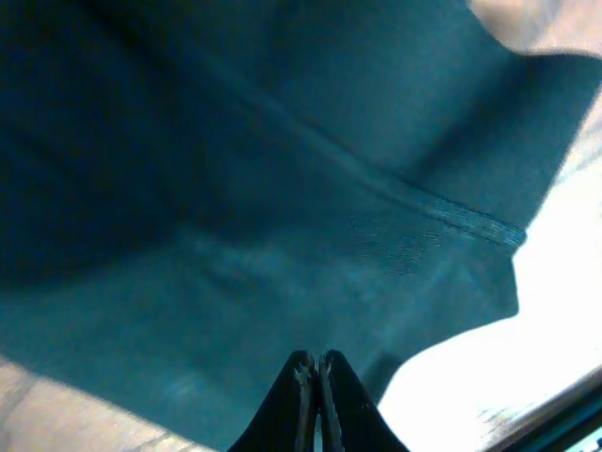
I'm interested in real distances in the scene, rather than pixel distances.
The vector from point (563, 216) to point (133, 161) has a length of 0.202 m.
Going straight from point (358, 134) to point (460, 260) covers 0.080 m.
Point (296, 225) sits 0.188 m from the camera.
From the lens, point (133, 161) is about 0.179 m away.
Of point (460, 260) and point (279, 64), nearest the camera position is point (279, 64).
